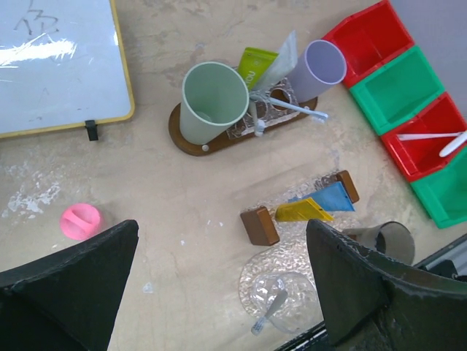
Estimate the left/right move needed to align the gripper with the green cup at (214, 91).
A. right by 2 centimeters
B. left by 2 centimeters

B

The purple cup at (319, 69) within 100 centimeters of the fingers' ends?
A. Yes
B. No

A

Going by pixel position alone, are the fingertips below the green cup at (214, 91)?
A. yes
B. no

A

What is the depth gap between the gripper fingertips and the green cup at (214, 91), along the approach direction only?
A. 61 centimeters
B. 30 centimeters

B

